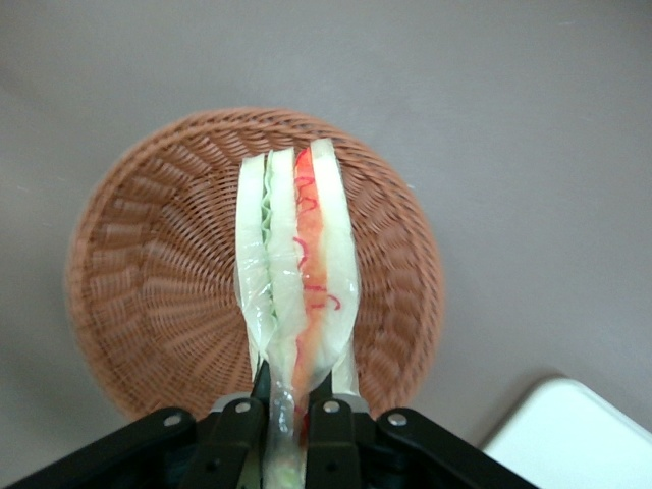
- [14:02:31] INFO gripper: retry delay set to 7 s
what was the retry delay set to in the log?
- the retry delay was set to 7 s.
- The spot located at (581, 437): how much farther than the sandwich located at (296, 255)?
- The spot located at (581, 437) is more remote from the camera than the sandwich located at (296, 255) by 9.2 in.
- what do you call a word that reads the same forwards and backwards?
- it's called a palindrome.
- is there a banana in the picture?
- no, there isn't one.
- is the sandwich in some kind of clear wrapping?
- yes, it's in clear plastic wrap.
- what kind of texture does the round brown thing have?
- it has a woven, wicker-like texture.
